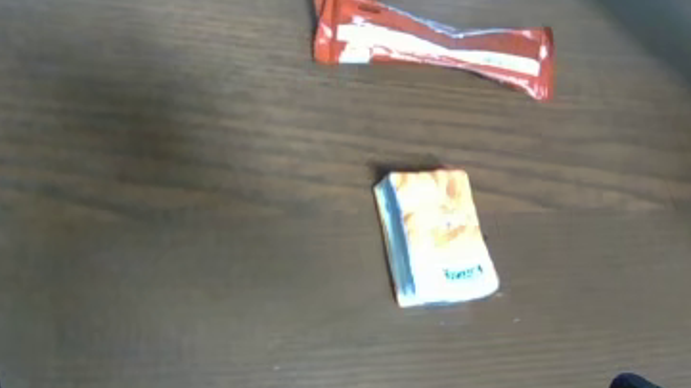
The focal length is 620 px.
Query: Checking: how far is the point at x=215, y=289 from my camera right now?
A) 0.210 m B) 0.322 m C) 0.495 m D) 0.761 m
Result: B
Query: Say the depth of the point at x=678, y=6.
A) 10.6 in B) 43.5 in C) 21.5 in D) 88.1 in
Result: C
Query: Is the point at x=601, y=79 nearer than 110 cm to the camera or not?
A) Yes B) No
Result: A
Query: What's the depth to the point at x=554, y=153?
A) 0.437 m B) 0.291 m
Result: A
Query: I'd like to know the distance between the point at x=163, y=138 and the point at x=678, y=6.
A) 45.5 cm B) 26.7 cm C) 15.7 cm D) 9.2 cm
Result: A
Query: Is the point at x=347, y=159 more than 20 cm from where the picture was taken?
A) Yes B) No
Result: A
